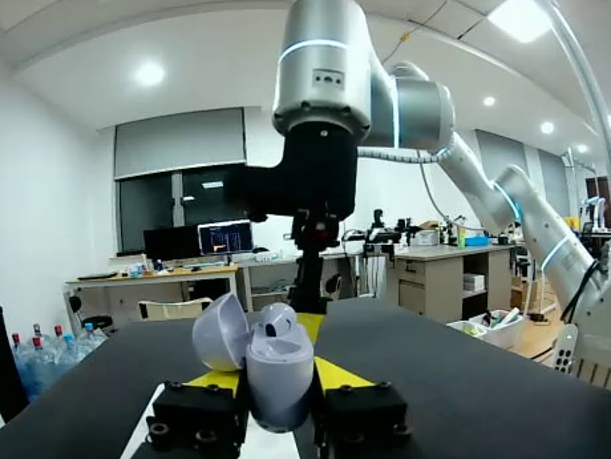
1. I'm trying to tell which is farther from the camera, point x=237, y=112 or the lilac earbud case located at x=279, y=379.
My answer is point x=237, y=112.
2. does the camera sit more than 2 metres from point x=291, y=266
yes
3. Seen from the camera, which is farther off, point x=512, y=268 or point x=165, y=160?
Farther: point x=165, y=160
